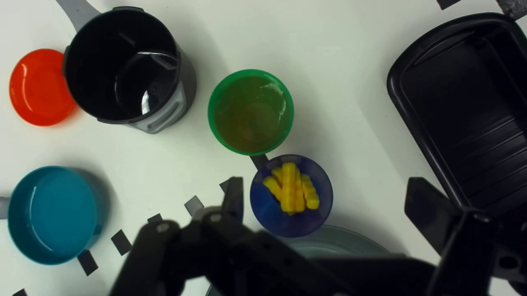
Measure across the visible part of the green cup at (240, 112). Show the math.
Physical size: about 7.8 cm
Endpoints: (208, 112), (293, 112)
Size in the image = 293 - 208 = 85 px
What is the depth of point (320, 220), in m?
0.283
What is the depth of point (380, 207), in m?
0.346
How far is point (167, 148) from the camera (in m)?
0.372
